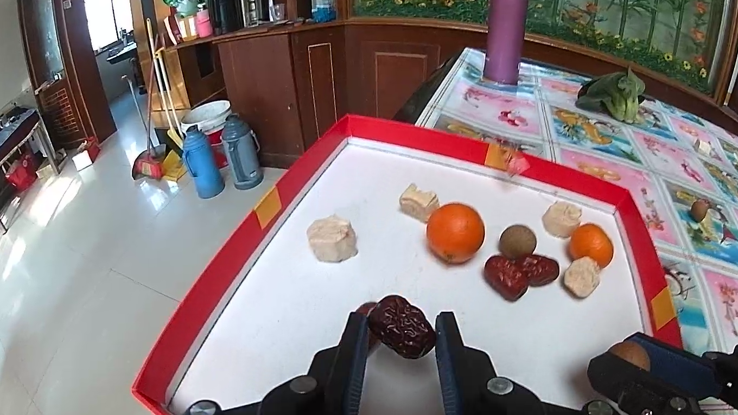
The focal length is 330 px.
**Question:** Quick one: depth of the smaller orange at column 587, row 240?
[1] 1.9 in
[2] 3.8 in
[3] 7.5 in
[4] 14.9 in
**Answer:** 3

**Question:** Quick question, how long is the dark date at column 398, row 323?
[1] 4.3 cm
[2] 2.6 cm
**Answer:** 2

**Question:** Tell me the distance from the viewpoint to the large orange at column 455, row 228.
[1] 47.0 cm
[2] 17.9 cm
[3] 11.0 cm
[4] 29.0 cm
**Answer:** 2

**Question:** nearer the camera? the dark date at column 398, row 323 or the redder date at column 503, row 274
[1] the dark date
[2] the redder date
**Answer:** 1

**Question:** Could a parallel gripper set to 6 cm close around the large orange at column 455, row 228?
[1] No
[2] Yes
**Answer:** 2

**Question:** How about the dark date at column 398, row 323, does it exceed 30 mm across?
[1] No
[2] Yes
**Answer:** 1

